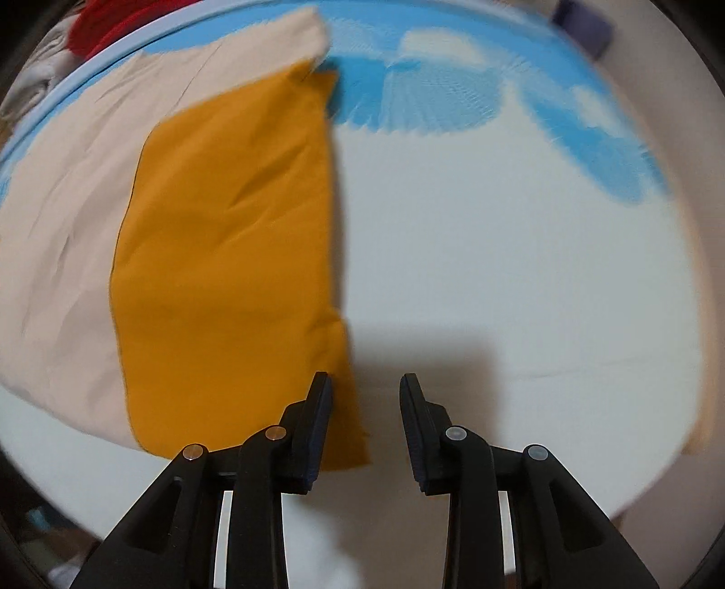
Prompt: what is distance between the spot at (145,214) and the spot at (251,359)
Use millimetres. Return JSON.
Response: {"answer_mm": 134}

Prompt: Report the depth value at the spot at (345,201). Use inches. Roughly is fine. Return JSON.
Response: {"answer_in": 7}

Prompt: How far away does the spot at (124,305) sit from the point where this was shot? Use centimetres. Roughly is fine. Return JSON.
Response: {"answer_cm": 13}

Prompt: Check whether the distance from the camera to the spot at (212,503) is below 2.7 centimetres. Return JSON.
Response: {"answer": false}

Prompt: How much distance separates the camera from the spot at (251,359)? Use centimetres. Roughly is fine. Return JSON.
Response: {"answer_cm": 14}

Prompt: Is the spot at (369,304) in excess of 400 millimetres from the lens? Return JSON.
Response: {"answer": false}

